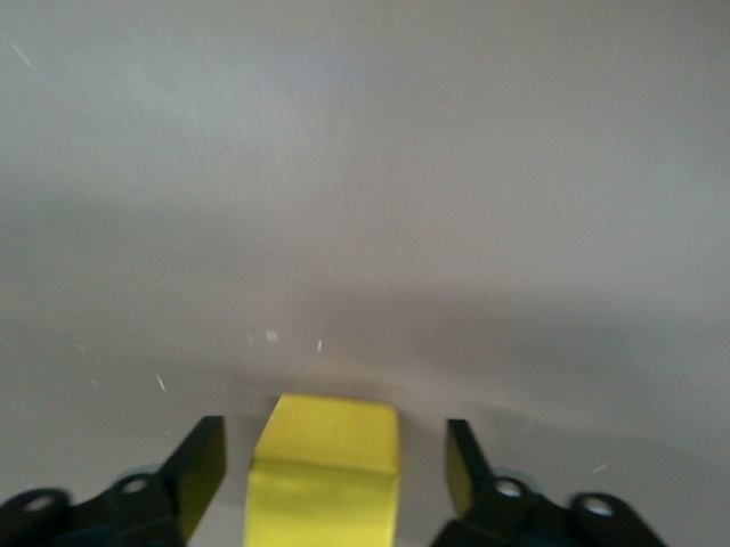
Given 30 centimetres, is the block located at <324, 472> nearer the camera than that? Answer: yes
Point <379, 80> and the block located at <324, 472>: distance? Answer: 14.5 centimetres
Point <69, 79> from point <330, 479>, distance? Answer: 18.8 centimetres
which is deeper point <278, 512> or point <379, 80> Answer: point <379, 80>
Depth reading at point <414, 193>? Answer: 18.0 centimetres
